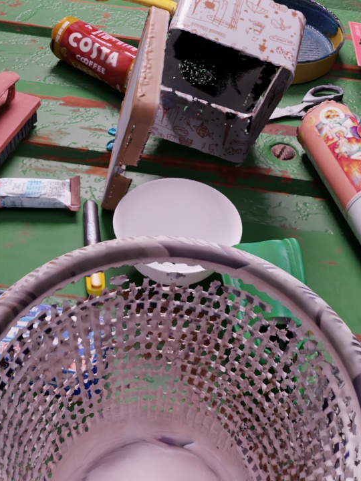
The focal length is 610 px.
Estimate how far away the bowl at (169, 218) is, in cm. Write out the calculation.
Edges: (113, 231), (242, 231)
Physical span ≈ 12.2 cm
Span in the image = 242 - 113 = 129 px
Distance = focal length × physical span / span in the image = 610 × 12.2 / 129 = 57.7 cm
